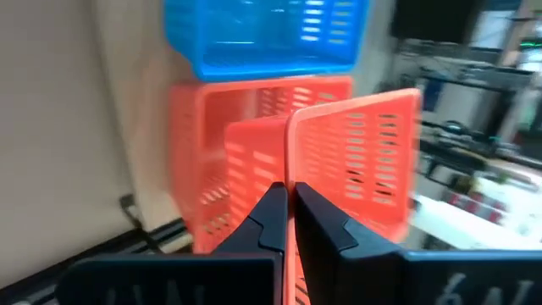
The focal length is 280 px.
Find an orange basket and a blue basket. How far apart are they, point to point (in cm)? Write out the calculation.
Orange basket: at (192, 157), depth ≈ 20.2 cm
Blue basket: at (246, 39), depth ≈ 27.0 cm
Difference in the image plane ≈ 11.9 cm
Depth difference = 27.0 - 20.2 = 6.8 cm
Total distance = sqrt(difference in the image plane^2 + depth difference^2) = sqrt(11.9^2 + 6.8^2) = 13.7 cm
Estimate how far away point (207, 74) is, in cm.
18.0
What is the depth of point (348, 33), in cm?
25.1
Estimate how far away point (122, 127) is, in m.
0.22
